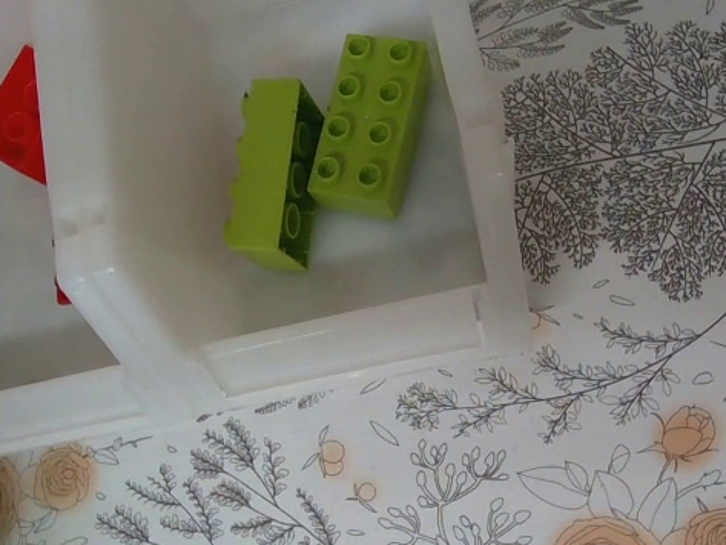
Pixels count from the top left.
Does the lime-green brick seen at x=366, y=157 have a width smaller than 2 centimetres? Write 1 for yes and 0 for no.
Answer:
0
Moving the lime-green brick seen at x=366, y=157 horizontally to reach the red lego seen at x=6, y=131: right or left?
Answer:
left
